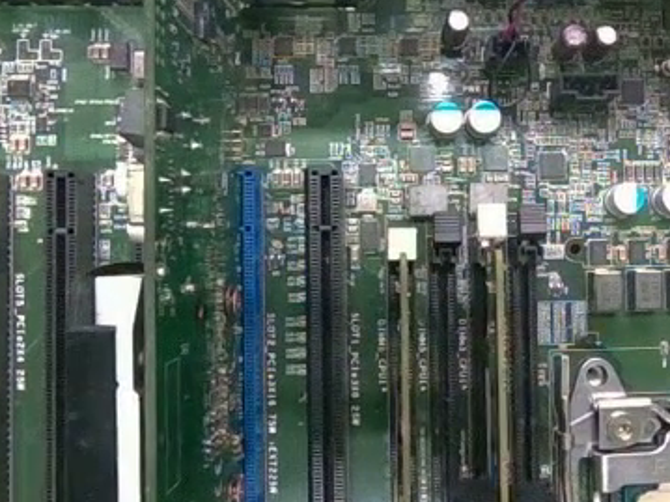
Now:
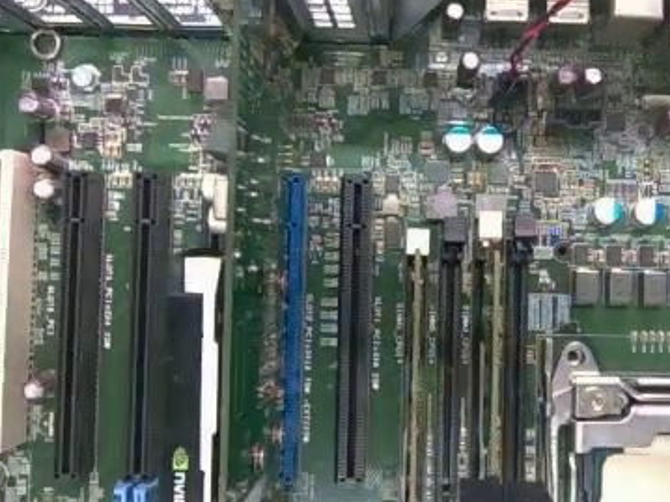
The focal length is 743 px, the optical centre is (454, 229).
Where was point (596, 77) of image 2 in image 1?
[610, 37]
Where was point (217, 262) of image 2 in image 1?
[136, 281]
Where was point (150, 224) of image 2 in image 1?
[66, 234]
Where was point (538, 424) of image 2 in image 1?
[555, 459]
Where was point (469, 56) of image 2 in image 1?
[456, 16]
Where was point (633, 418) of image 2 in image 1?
[668, 447]
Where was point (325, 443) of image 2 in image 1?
[297, 494]
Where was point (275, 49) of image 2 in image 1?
[210, 3]
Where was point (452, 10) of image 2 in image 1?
out of view
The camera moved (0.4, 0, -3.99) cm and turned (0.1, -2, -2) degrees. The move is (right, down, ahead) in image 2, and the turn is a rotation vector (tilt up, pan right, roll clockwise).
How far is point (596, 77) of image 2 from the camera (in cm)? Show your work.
Same point in image 1: (610, 37)
Lens distortion: small
Corrected for the turn = (610, 37) rotated by (-0.1, 2, 2) degrees = (644, 43)
Shift in x = 644 - 596 = 48 px
Pixels from centre = 644 - 454 = 190 px
Depth = (focal length * move right - pixels from centre * move ahead) / shift = (743 * 0.4 - 190 * (-3.99)) / 48 = (297.2 - (-758.1)) / 48 = 1055.3 / 48 = 22.0 cm
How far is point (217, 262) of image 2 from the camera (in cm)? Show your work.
Same point in image 1: (136, 281)
Lens distortion: small
Corrected for the turn = (136, 281) rotated by (-0.1, 2, 2) degrees = (165, 271)
Shift in x = 165 - 217 = -52 px
Pixels from centre = 165 - 454 = -289 px
Depth = (focal length * move right - pixels from centre * move ahead) / shift = (743 * 0.4 - (-289) * (-3.99)) / (-52) = (297.2 - 1153.11) / (-52) = -855.91 / (-52) = 16.5 cm
